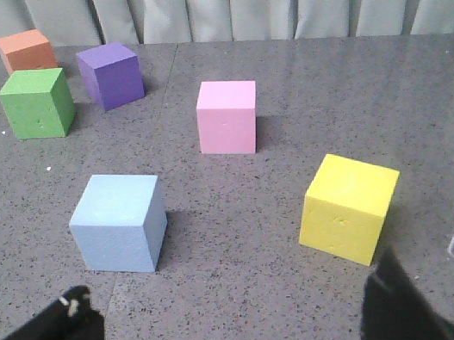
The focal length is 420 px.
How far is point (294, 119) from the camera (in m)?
0.527
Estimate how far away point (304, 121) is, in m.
0.521
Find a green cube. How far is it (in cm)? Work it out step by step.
Pixel: (36, 99)
Edges: (34, 70), (39, 137)
Span in pixels = sqrt((39 - 34)^2 + (137 - 70)^2) = 67 px
Physical span ≈ 8.0 cm
Distance = focal length * physical span / span in pixels = 420 * 8.0 / 67 = 50.1 cm
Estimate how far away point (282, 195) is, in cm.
42.4
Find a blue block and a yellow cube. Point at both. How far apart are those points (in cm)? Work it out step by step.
Blue block: pixel (118, 223), depth ≈ 32.6 cm
Yellow cube: pixel (348, 195), depth ≈ 33.3 cm
Gap across the image ≈ 18.0 cm
Depth gap = 33.3 - 32.6 = 0.7 cm
Distance = sqrt(gap across the image^2 + depth gap^2) = sqrt(18.0^2 + 0.7^2) = 18.0 cm
